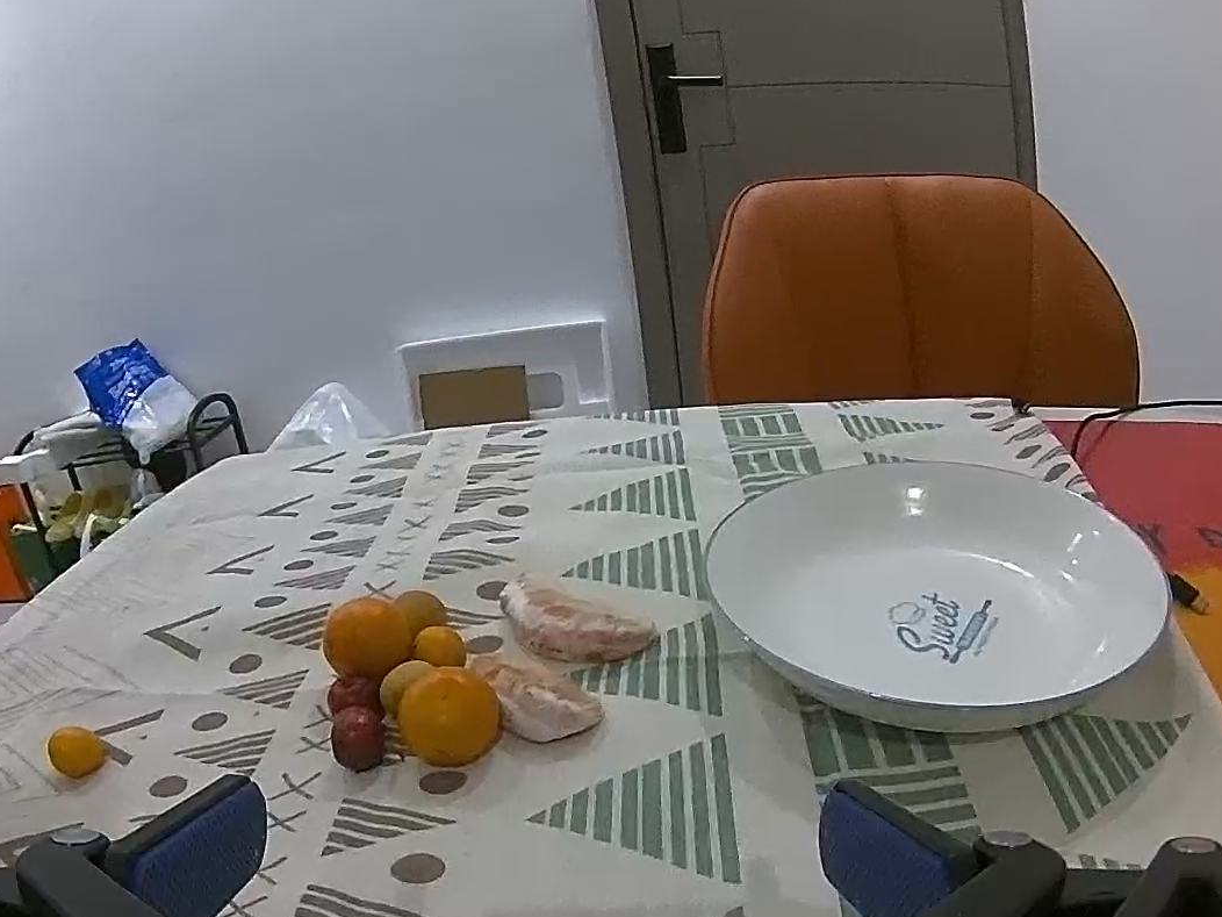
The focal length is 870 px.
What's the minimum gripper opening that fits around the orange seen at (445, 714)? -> 40 millimetres
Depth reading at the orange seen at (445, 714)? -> 327 millimetres
